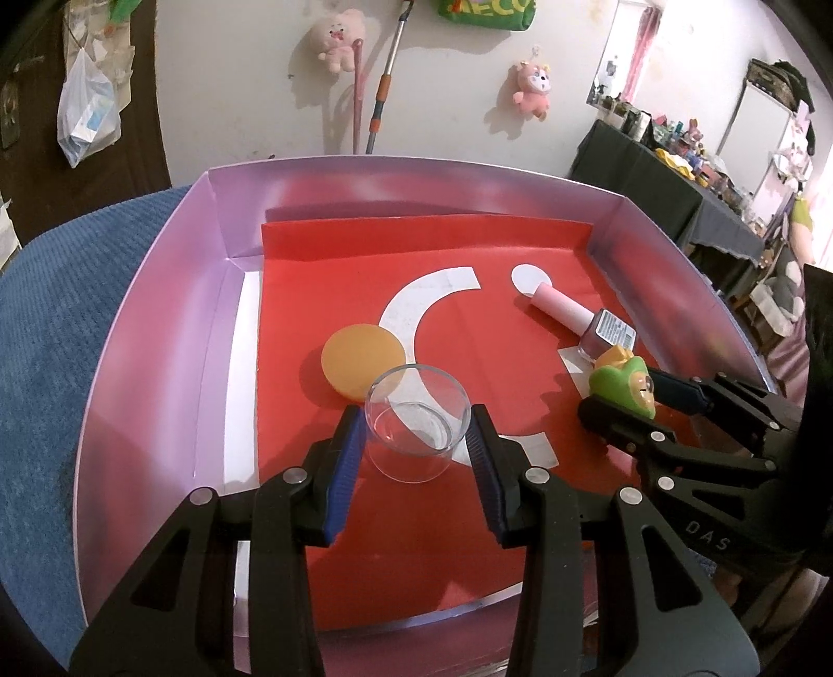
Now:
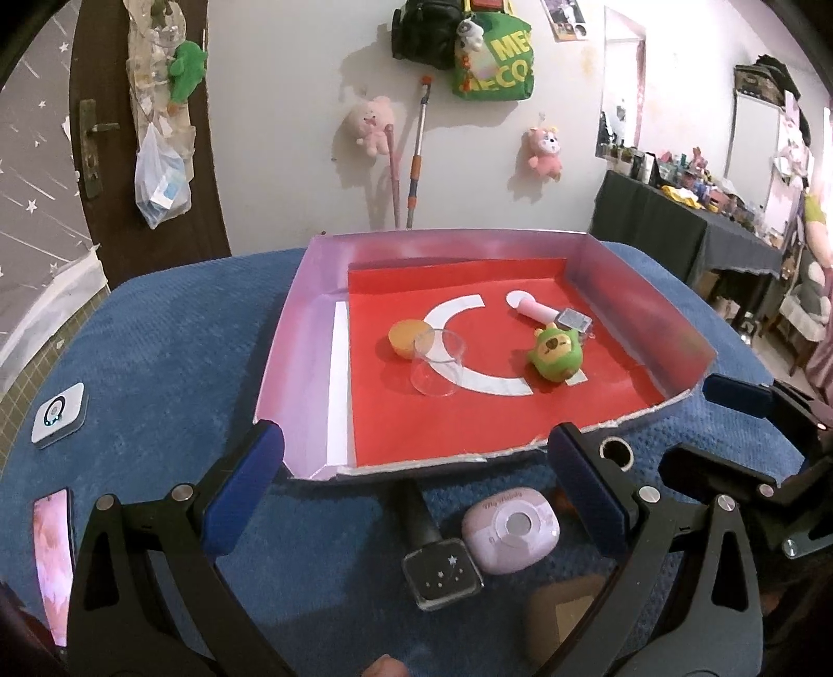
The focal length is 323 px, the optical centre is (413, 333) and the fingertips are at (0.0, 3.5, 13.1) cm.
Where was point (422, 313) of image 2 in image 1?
[383, 297]
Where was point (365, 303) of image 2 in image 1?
[290, 277]
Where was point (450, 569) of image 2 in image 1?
out of view
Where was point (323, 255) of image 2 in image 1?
[221, 195]
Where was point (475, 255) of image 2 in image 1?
[466, 204]
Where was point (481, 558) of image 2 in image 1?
out of view
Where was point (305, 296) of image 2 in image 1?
[191, 261]
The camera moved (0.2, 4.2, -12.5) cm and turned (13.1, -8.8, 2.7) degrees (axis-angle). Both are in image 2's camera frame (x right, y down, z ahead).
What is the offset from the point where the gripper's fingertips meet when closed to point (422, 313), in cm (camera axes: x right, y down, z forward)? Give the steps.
Match in image 1: (383, 297)
Lens distortion: small
Without the rotation = (383, 297) rotated by (-13.1, 8.8, -2.7) degrees = (433, 372)
Parallax in y = 372 - 313 = 59 px
Pixels from centre = 372 - 333 = 39 px
Depth = (focal length · move down - pixels from centre · move ahead) / parallax = (323 · 4.2 - 39 · (-12.5)) / 59 = (1356.6 - (-487.5)) / 59 = 1844.1 / 59 = 31.3 cm
Right of the camera = (x - centre x) · depth / focal length = (422 - 413) · 31.3 / 323 = 0.9 cm
Down from the camera = (y - centre y) · depth / focal length = (313 - 333) · 31.3 / 323 = -1.9 cm
Offset = (right, down, depth) - fingertips = (0.9, -1.9, 31.3) - (0.0, 3.5, 13.1) = (0.9, -5.4, 18.2) cm
Between the fingers? no
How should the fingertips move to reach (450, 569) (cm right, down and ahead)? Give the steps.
Match in image 1: out of view, so can't triangulate
Estimated depth ≈ 12.2 cm
Right of the camera ≈ 1.7 cm
Down from the camera ≈ 11.2 cm
Offset = (right, down, depth) - fingertips = (1.7, 11.2, 12.2) - (0.0, 3.5, 13.1) = (1.7, 7.7, -0.9) cm
Between the fingers? no
